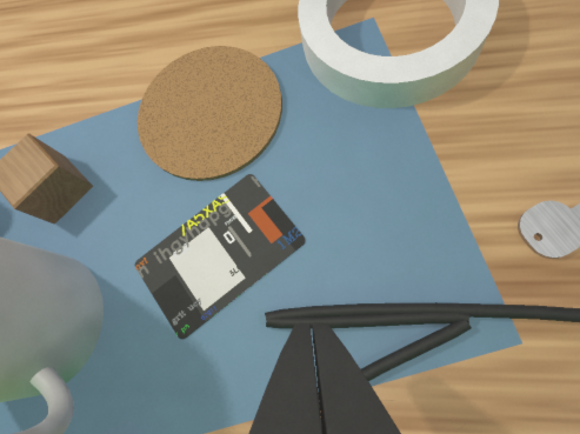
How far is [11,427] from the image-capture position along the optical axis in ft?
0.68

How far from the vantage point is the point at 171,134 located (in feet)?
0.79

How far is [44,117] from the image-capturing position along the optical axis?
26.7 cm

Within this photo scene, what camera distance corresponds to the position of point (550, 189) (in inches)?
7.90

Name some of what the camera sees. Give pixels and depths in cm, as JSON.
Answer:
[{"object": "card", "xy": [218, 255], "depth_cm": 21.7}, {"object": "coaster", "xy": [210, 113], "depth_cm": 24.1}, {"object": "key", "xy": [553, 228], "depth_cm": 19.2}, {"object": "block", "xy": [39, 180], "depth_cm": 21.1}]

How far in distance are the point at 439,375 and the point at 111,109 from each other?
0.25 metres

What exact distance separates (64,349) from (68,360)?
1.0cm

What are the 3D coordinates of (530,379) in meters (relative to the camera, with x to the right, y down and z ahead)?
(0.109, 0.074, 0.177)

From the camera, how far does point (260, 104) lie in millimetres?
238

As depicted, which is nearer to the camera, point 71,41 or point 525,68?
point 525,68

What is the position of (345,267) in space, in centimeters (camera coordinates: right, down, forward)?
(2.9, 2.7, 20.5)

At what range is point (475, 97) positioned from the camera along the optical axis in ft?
0.73

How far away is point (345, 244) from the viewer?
0.21 metres

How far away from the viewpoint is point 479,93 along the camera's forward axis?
8.75 inches

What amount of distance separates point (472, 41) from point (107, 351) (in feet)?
0.83

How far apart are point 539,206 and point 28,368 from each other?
25.3cm

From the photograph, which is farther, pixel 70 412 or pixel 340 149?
pixel 340 149

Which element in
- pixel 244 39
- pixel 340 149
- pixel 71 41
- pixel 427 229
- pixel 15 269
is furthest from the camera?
pixel 71 41
